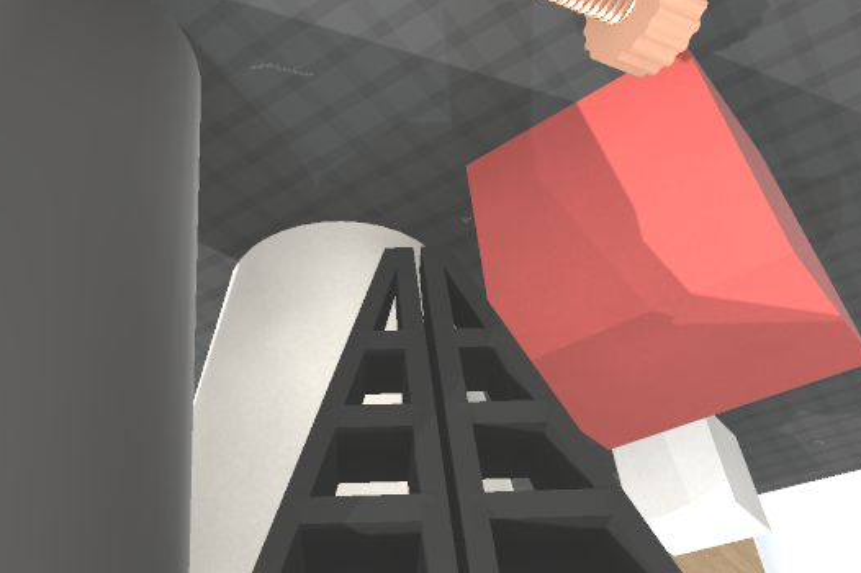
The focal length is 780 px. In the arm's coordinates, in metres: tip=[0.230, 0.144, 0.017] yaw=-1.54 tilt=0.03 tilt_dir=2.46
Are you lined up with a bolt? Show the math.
Bolt: at (622, 2)
Going straight down, the gripper lands at: (398, 62)
Error right in the picture ≈ 0.032 m
Error up in the picture ≈ 0.020 m
Picture right, in the arm's axes = (cos(yaw), sin(yaw)) = (cos(-1.54), sin(-1.54)) = (0.031, -1.000)
Picture up, in the arm's axes = (-sin(yaw), cos(yaw)) = (1.000, 0.031)
Move = error right × picture right + error up × picture up = 0.032 × (0.031, -1.000) + 0.020 × (1.000, 0.031) = (0.021, -0.031) m
New position = tip + move = (0.230, 0.144) + (0.021, -0.031) = (0.251, 0.113) m
Length of the move = √(0.021² + (-0.031)²) = 0.037 m
Lined up (within 0.02 m)? 0.037 ≥ 0.02, so no
